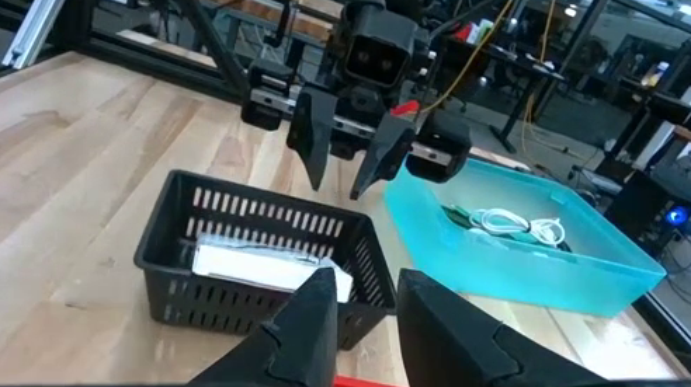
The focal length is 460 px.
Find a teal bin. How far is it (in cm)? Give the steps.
Pixel: (591, 279)
Endpoints: (386, 206), (664, 275)
Apparent size = √((664 − 386)² + (275 − 206)²) = 286 px
True size ≈ 27.9 cm
Depth = focal length × true size ÷ apparent size = 460 × 27.9 ÷ 286 = 44.9 cm
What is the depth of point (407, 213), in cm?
46.6
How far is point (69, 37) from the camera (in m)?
0.58
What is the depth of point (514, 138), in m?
4.69
